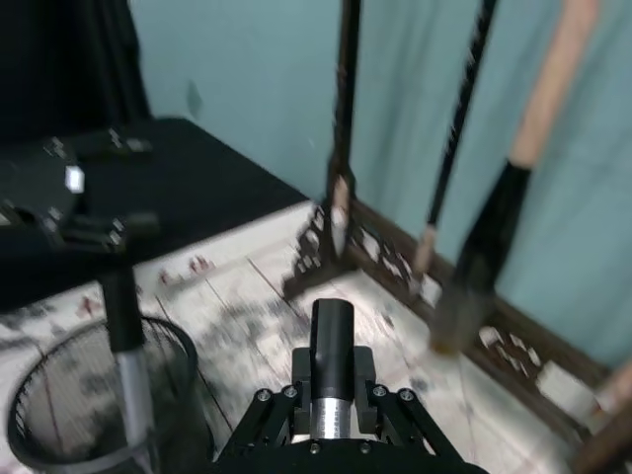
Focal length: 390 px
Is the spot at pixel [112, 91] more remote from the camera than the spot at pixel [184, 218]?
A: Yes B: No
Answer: A
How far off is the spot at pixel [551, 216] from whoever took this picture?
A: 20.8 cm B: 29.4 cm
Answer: B
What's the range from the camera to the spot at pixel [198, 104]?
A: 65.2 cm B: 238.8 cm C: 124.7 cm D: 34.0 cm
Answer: A
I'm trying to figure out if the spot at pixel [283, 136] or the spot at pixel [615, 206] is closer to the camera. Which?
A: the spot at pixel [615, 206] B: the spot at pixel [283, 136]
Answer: A
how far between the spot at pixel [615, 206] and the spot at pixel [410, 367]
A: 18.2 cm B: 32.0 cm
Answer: A
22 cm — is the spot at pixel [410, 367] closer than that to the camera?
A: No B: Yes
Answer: A
